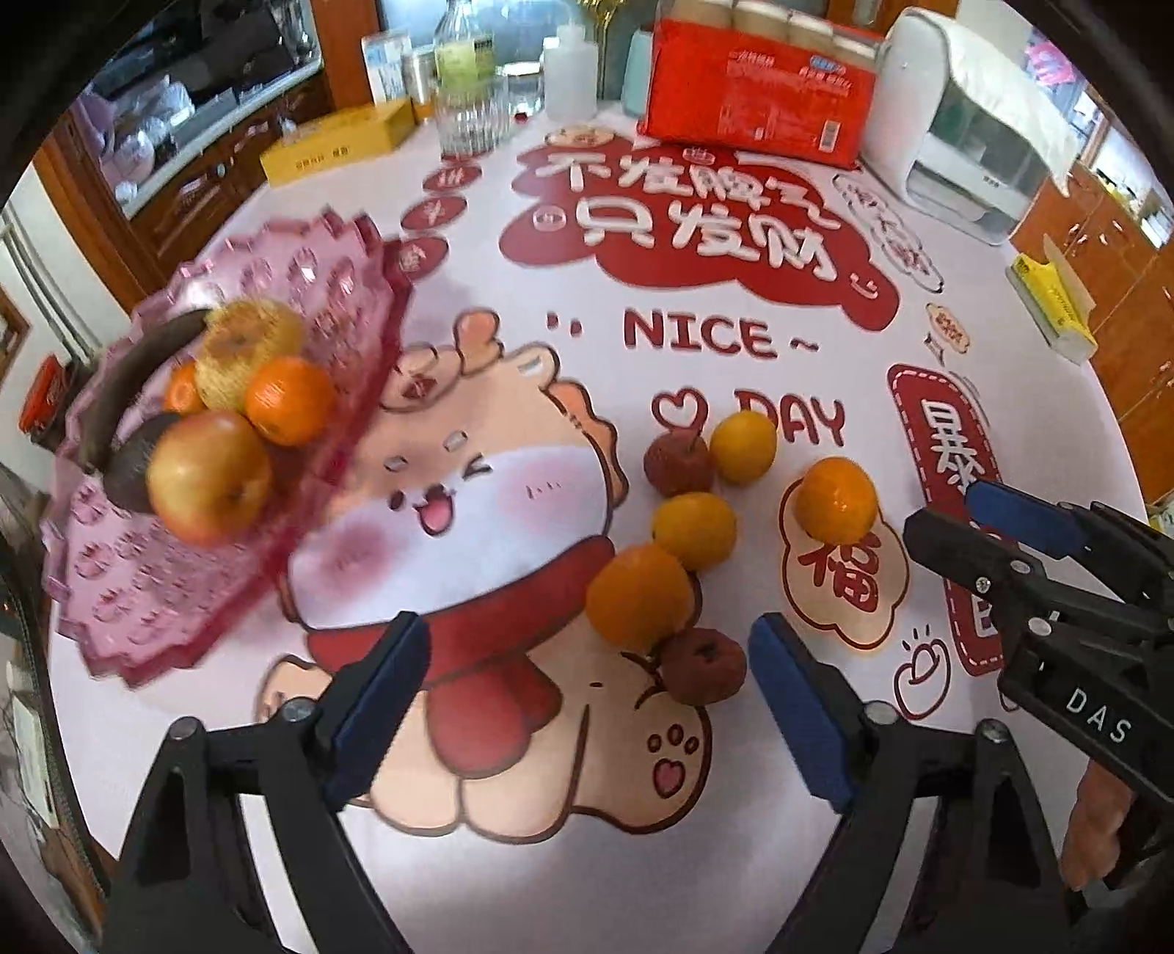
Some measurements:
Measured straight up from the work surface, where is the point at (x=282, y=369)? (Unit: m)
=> 0.058 m
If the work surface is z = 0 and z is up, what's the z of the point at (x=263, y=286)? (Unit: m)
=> 0.039 m
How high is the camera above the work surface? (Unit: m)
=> 0.188 m
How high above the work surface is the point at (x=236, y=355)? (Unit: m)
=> 0.059 m
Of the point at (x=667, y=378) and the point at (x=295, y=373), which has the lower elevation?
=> The point at (x=667, y=378)
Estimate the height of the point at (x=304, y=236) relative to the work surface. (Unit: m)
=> 0.061 m
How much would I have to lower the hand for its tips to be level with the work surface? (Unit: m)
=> 0.054 m
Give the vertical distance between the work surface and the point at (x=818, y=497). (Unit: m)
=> 0.023 m
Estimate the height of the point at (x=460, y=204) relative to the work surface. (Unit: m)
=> 0.000 m
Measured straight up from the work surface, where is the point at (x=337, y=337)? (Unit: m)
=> 0.027 m
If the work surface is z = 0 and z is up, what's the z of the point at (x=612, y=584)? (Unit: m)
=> 0.034 m
